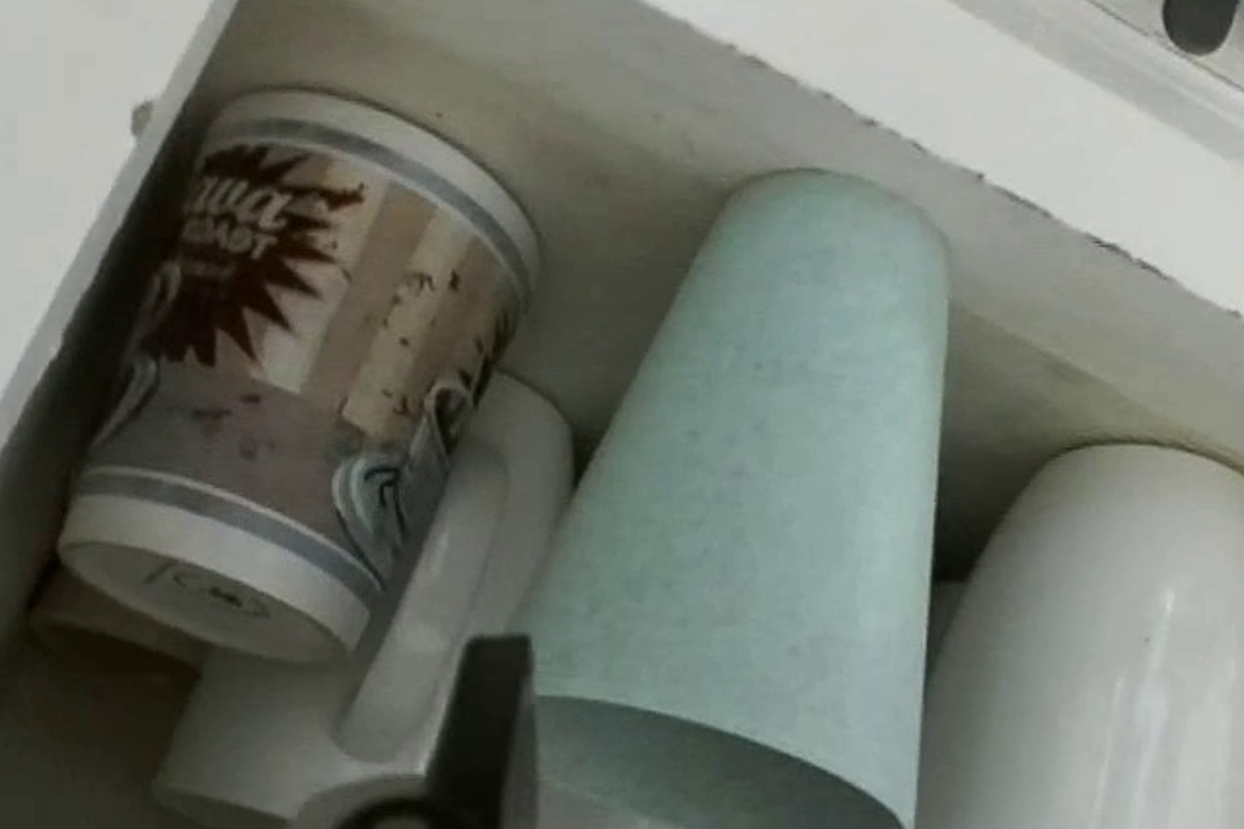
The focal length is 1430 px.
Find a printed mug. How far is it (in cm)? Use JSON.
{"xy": [310, 368], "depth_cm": 30.8}
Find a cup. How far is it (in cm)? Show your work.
Position in the image: (756, 524)
Opposite edges: (575, 495), (934, 523)
Span in the image = √((934 - 575)² + (523 - 495)²) = 360 px
Physical span ≈ 7.1 cm
Distance from the camera = focal length · physical span / span in the image = 1430 · 7.1 / 360 = 28.2 cm
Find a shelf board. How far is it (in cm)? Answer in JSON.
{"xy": [643, 94], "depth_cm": 29.7}
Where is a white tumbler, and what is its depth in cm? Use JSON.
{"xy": [1110, 717], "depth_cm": 33.2}
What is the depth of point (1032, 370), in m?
0.35
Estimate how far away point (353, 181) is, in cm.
31.9
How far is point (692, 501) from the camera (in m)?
0.26
